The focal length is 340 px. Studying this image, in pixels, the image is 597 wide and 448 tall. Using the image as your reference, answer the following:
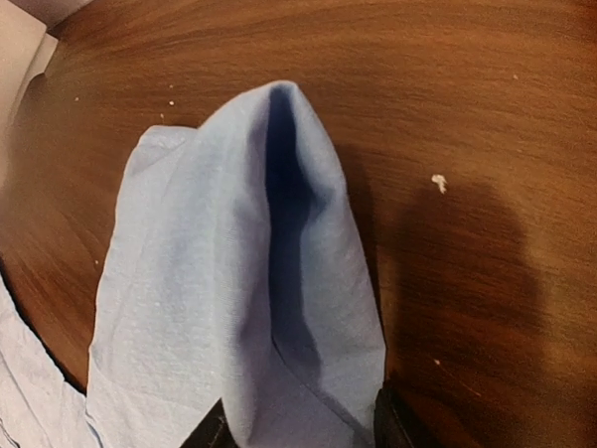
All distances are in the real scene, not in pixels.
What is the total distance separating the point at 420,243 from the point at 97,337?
0.17 meters

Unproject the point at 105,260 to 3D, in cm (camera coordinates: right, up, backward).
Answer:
(-10.8, -2.0, -16.7)

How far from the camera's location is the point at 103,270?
157 mm

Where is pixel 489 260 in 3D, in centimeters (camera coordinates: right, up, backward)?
(5.5, -1.1, -8.6)

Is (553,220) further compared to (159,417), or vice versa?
(159,417)

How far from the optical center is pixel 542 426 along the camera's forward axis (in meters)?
0.07

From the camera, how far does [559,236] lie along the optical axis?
0.254 feet

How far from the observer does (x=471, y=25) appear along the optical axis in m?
0.10

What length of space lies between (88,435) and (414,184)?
0.23 metres

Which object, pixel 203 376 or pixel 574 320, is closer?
pixel 574 320

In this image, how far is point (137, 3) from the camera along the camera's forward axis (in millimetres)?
214

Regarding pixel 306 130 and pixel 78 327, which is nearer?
pixel 306 130

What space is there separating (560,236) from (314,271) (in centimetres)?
7.6

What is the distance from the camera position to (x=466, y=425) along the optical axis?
0.264ft

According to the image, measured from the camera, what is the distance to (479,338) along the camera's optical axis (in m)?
0.08

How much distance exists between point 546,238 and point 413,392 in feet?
0.20

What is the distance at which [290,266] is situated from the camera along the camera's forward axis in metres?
0.10
